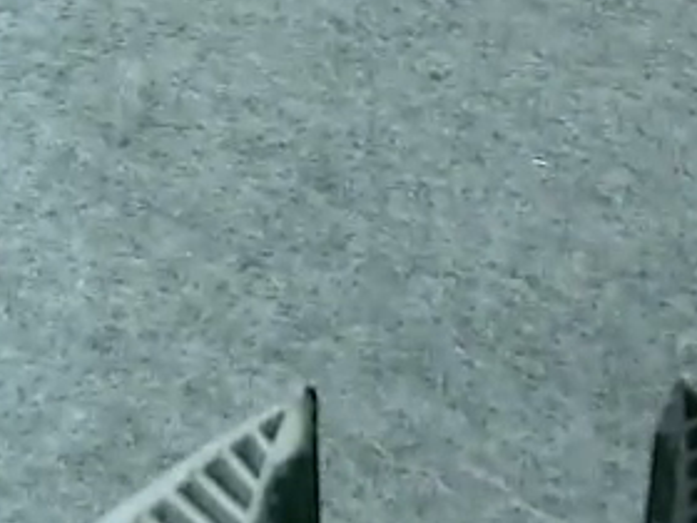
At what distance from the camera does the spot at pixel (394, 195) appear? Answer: 12.5 inches
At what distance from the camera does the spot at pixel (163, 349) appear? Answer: 10.7 inches
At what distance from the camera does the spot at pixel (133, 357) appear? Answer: 10.6 inches
